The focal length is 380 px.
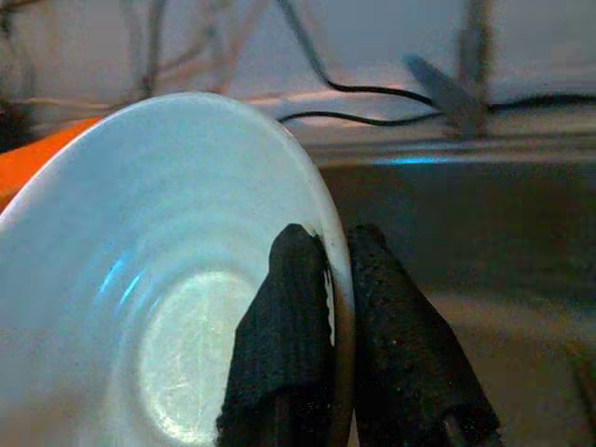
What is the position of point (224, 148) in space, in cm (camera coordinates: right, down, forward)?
(-2.6, -2.5, 13.1)

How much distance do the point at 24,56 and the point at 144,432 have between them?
66.0 centimetres

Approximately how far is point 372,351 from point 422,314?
0.036 ft

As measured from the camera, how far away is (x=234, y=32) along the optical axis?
42.7cm

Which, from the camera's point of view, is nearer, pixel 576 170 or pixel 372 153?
pixel 576 170

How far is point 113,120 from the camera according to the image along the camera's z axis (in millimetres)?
145

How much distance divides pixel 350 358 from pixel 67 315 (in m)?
0.14

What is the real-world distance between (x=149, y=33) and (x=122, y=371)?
0.44 meters

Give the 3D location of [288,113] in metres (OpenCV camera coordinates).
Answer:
(-0.012, -0.132, 0.460)

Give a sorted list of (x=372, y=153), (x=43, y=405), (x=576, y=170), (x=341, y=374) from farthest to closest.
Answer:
(x=372, y=153) → (x=576, y=170) → (x=43, y=405) → (x=341, y=374)

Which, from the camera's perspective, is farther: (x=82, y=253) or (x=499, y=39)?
(x=499, y=39)

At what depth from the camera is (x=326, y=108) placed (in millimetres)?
440

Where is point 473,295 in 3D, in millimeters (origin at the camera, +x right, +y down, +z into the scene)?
(184, 80, 389)

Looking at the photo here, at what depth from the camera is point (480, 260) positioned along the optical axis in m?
0.37

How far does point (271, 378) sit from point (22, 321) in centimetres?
14.2

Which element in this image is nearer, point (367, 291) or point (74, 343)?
point (367, 291)

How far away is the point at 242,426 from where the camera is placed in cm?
5.5

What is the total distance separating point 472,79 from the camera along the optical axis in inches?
13.10

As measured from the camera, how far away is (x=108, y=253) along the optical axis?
16.3 centimetres

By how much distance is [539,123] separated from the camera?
33.9 centimetres

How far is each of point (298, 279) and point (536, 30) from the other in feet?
1.23

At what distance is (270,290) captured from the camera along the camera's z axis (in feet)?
0.23

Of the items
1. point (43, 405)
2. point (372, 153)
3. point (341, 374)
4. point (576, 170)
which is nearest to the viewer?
point (341, 374)
